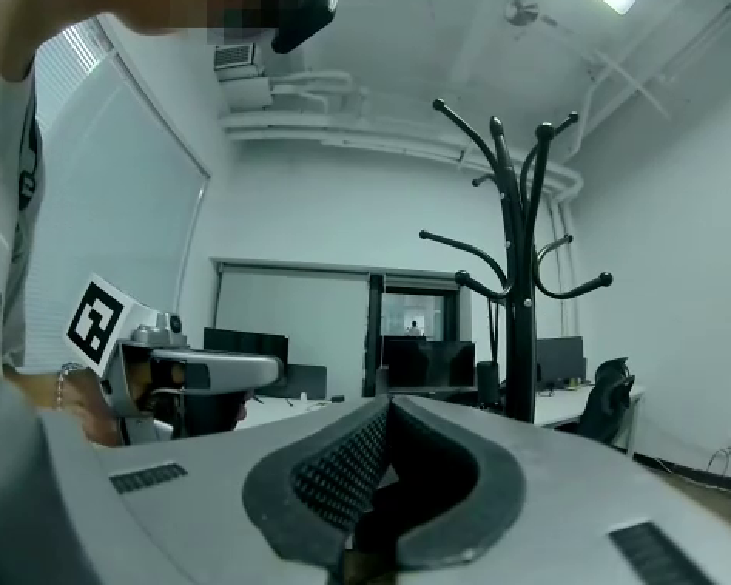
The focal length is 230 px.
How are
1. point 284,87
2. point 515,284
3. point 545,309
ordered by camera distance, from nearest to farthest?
1. point 515,284
2. point 284,87
3. point 545,309

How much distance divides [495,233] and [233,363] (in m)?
2.391

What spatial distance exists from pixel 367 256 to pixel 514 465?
190.8cm

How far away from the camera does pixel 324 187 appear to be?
6.532 feet

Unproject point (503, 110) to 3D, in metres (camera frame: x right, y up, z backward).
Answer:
(1.493, 2.016, -1.869)

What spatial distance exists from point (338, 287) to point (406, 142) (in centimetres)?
140.4

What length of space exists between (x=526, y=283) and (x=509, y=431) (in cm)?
32.8

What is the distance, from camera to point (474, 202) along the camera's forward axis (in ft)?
6.729

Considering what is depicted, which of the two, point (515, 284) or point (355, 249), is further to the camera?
point (355, 249)

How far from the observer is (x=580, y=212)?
189.2 centimetres

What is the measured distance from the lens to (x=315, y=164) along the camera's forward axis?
2.021m

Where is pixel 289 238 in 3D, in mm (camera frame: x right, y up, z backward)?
(-653, 451, -1914)

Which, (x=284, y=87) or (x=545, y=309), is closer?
(x=284, y=87)

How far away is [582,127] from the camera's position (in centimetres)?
141.0

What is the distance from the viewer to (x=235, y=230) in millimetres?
1898

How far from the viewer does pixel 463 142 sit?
168.1cm

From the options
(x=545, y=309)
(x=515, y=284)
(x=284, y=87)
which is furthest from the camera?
(x=545, y=309)

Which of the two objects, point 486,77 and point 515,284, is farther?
point 486,77

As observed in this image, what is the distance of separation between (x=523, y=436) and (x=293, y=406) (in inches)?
66.45

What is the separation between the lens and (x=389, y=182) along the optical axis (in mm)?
2028

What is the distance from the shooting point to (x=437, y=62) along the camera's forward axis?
1514mm

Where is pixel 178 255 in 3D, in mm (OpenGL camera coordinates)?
(-1397, 251, -1492)
